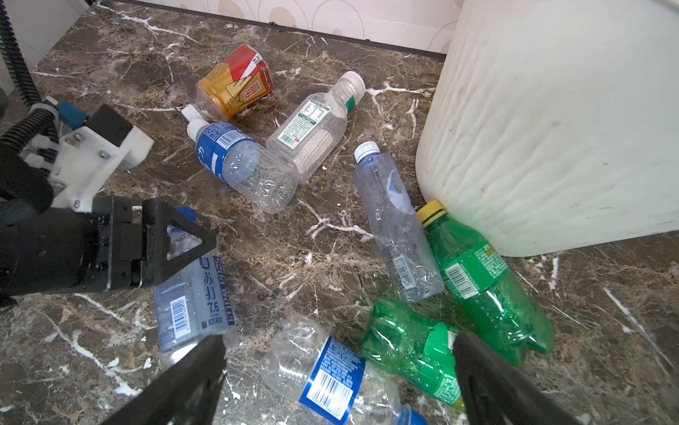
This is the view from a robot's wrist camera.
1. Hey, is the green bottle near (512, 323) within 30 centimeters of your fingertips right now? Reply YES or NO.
YES
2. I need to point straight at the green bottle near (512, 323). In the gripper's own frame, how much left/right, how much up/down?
16.1 centimeters to the right, then 9.7 centimeters down
